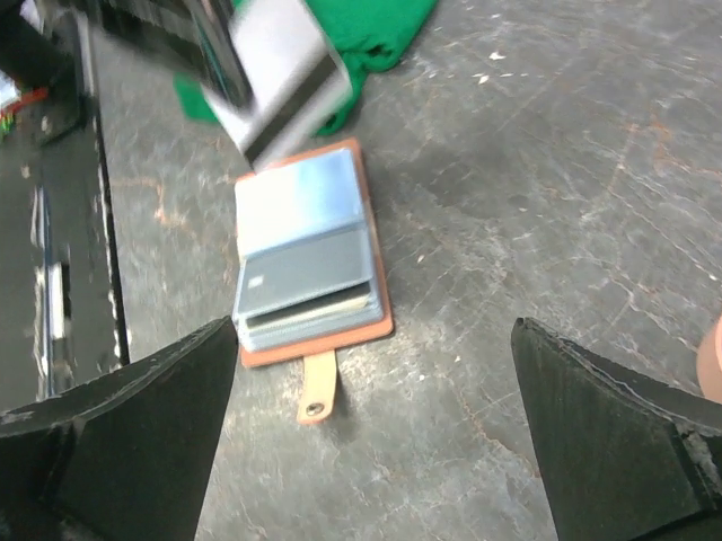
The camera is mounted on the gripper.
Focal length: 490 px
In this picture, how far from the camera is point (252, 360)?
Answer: about 32.3 centimeters
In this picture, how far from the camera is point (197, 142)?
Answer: about 44.1 centimeters
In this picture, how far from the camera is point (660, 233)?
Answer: about 28.6 centimeters
